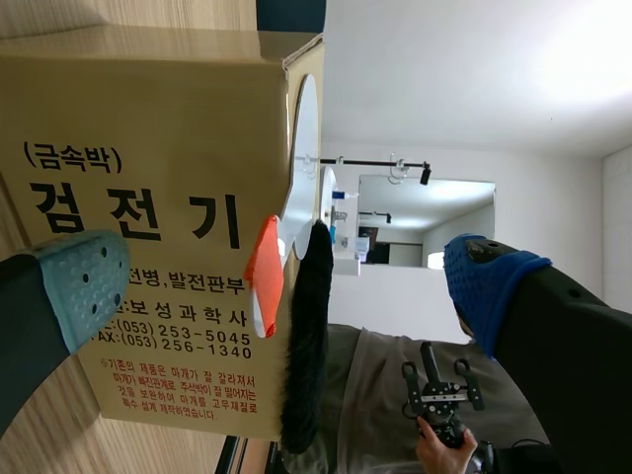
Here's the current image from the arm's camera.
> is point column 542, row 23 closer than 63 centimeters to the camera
no
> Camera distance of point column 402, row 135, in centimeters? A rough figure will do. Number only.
234
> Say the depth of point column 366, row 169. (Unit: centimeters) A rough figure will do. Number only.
249
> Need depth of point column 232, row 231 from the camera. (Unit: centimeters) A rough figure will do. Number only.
13
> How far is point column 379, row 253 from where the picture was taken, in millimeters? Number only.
2679
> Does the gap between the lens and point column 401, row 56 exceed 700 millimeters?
yes
